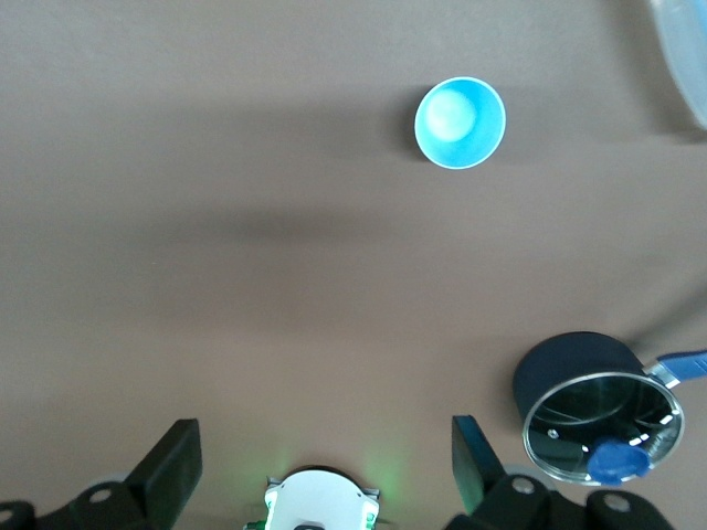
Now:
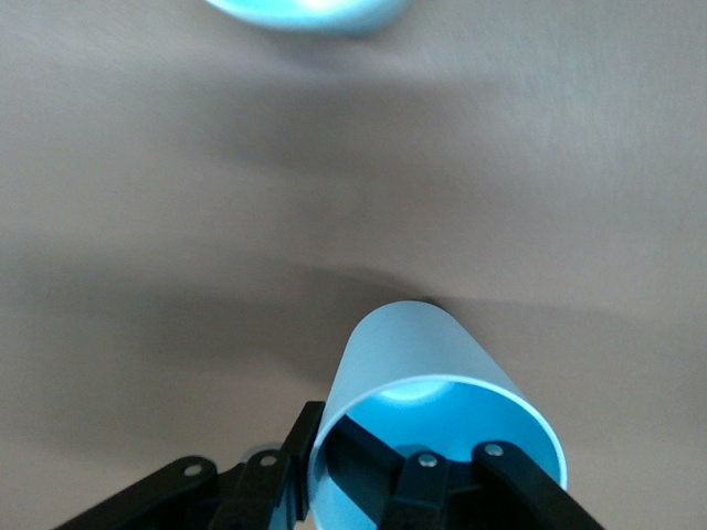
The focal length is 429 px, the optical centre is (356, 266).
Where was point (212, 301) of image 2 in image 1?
[346, 101]
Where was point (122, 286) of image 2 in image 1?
[297, 101]
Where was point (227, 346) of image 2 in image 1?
[353, 126]
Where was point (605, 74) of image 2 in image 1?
out of view
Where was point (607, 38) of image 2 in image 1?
out of view
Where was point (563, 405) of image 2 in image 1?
[525, 127]
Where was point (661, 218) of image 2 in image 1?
[555, 16]
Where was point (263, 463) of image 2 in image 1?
on the gripper
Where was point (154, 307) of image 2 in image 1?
[315, 111]
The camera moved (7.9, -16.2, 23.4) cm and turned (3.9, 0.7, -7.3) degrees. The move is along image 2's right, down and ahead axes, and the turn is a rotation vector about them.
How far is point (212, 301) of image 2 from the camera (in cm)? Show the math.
In image 1: (346, 101)
Lens distortion: small
Without the rotation = (346, 101) rotated by (-3.9, -0.7, 7.3) degrees = (360, 133)
Parallax in y = 133 - 301 = -168 px
Pixels from centre = 133 - 266 = -133 px
Depth = (focal length × move down - pixels from centre × move ahead) / parallax = (429 × (-16.2) - (-133) × 23.4) / (-168) = (-6949.8 - (-3112.2)) / (-168) = -3837.6 / (-168) = 22.8 cm
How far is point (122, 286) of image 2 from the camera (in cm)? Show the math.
In image 1: (297, 101)
Lens distortion: small
Without the rotation = (297, 101) rotated by (-3.9, -0.7, 7.3) degrees = (312, 127)
Parallax in x = 312 - 122 = 190 px
Pixels from centre = 312 - 356 = -44 px
Depth = (focal length × move right - pixels from centre × move ahead) / parallax = (429 × 7.9 - (-44) × 23.4) / 190 = (3389.1 - (-1029.6)) / 190 = 4418.7 / 190 = 23.3 cm
